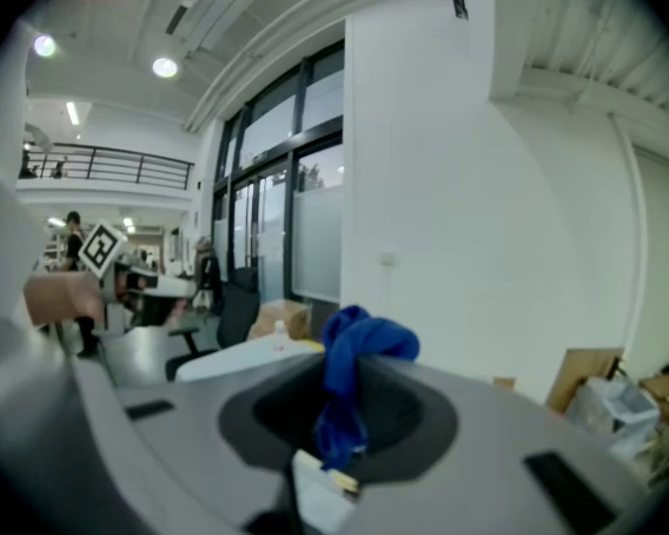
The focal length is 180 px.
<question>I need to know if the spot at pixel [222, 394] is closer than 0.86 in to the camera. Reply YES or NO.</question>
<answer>NO.</answer>
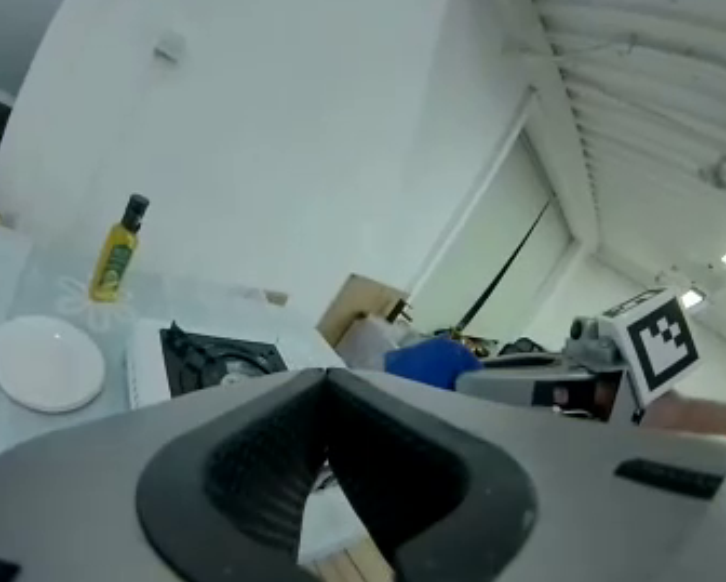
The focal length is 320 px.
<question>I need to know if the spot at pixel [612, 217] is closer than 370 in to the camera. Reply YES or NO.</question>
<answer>YES.</answer>
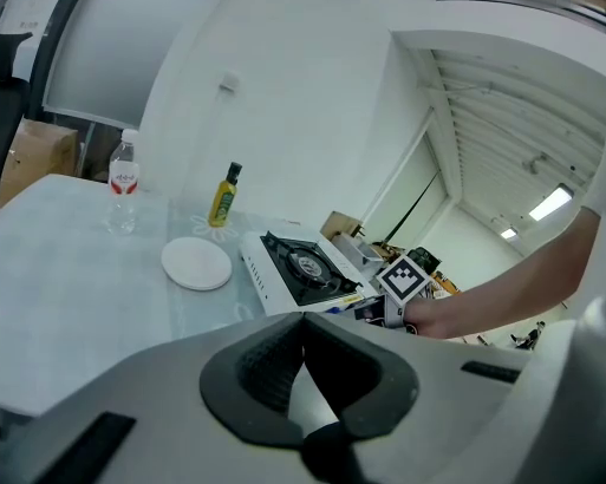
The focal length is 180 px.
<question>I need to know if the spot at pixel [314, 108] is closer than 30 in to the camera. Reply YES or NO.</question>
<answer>NO.</answer>
